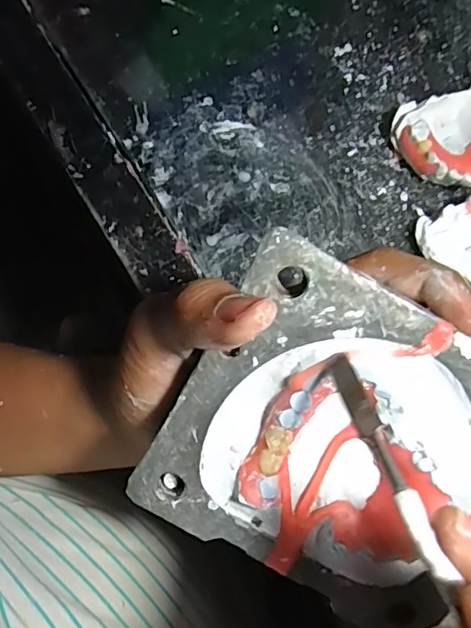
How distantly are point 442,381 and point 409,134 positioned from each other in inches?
7.28

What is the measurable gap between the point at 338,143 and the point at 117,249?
0.15 metres

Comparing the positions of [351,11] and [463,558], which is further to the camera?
[351,11]

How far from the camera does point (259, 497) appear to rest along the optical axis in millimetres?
192

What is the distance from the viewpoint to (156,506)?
200mm

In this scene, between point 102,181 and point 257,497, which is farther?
point 102,181

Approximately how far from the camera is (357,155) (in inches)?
13.18

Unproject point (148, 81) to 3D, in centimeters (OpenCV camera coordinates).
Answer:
(-5.5, -14.1, 34.3)

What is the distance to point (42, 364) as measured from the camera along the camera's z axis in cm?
27.0

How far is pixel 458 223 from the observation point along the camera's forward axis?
12.21 inches

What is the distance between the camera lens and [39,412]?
0.26 metres

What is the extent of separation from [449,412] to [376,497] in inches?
1.67

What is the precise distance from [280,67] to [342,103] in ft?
0.15

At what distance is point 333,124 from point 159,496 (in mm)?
248

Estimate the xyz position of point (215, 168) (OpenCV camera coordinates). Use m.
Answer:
(-0.013, -0.083, 0.324)

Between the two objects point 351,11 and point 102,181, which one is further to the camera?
point 351,11

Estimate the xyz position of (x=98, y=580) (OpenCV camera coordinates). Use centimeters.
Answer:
(-7.1, 13.8, 26.4)

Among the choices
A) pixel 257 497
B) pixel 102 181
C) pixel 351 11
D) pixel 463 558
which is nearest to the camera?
pixel 463 558

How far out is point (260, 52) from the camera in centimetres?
35.5

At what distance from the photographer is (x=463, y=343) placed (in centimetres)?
17.7

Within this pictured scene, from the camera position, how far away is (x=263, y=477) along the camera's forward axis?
194 millimetres

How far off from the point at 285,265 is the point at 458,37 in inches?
11.14

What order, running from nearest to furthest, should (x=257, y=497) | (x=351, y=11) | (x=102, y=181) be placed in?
(x=257, y=497) → (x=102, y=181) → (x=351, y=11)
